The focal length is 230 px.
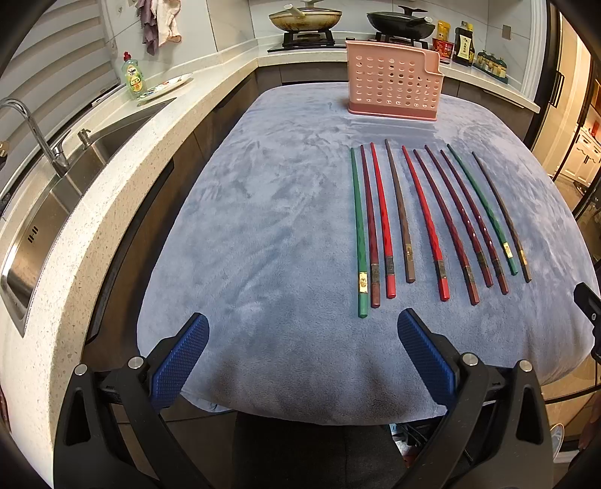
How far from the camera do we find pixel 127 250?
22.5cm

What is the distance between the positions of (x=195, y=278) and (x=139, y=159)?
19.4cm

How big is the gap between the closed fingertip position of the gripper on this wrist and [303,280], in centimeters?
7.3

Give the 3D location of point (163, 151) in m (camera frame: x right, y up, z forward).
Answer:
(-0.207, 0.139, 0.282)

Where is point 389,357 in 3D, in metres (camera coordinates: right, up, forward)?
(0.069, -0.089, 0.157)

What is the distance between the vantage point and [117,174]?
235mm

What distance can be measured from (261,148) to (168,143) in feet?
0.50

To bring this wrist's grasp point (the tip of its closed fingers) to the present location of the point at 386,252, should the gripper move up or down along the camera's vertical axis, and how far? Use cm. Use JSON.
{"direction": "up", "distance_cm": 2.7}

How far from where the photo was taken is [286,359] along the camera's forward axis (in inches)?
6.52

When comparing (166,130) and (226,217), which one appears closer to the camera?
(226,217)

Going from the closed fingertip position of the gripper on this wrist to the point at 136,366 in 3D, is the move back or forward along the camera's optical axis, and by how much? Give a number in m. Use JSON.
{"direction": "back", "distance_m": 0.070}

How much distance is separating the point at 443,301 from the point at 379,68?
0.37 metres

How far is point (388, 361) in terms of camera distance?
6.09 inches

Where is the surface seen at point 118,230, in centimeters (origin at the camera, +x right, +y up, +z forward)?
(-21.6, 1.6, 21.0)

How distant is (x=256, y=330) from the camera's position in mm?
181

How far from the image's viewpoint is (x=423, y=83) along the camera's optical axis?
0.981 ft

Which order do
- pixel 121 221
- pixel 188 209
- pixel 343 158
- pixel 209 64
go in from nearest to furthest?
pixel 121 221 < pixel 188 209 < pixel 343 158 < pixel 209 64

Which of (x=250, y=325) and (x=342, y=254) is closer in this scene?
(x=250, y=325)

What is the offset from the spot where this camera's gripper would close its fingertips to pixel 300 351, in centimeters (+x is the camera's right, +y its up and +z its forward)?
(0.0, -5.0, 3.8)

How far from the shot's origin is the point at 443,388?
59mm

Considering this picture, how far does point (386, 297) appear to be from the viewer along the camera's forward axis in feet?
0.61

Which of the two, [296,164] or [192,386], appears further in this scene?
[296,164]

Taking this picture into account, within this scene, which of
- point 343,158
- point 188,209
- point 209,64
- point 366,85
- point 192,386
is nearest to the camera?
point 192,386

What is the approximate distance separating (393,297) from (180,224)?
25.3 cm

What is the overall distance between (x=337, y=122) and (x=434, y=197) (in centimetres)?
22.1

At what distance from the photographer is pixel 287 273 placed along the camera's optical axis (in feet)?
0.69

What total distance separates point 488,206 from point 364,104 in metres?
0.28
